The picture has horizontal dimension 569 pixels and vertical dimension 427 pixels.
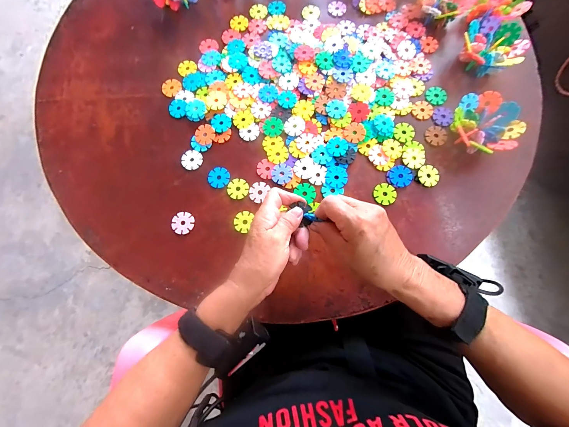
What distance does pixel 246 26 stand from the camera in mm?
437

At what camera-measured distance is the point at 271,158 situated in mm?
379

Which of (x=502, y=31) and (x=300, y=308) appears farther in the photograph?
(x=502, y=31)

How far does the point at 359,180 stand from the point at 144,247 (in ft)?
1.057

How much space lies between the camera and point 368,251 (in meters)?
0.237

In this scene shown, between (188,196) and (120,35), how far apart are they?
32.7 centimetres

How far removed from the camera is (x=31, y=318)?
84.2 centimetres

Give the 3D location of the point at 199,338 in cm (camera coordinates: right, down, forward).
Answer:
(-8.2, 12.1, 24.2)

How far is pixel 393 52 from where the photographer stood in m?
0.409

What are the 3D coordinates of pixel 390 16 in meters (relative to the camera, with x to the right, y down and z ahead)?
(0.180, -0.335, 0.426)

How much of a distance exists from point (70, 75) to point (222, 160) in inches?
12.03

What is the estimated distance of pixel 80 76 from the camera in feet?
1.395

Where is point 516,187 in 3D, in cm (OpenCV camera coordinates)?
(32.9, -3.7, 35.4)

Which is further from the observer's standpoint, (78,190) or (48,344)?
(48,344)

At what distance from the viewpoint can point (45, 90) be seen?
16.41 inches

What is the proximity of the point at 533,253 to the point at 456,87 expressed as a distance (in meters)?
0.752

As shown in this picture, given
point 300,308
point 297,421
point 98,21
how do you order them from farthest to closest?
point 98,21 > point 300,308 > point 297,421

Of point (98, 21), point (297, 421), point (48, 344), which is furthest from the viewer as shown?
point (48, 344)

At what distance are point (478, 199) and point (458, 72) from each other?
22.1cm

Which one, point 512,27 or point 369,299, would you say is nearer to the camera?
point 369,299

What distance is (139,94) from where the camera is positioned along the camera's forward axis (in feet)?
1.342

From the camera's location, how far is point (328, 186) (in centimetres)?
36.8

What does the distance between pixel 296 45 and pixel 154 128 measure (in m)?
0.265
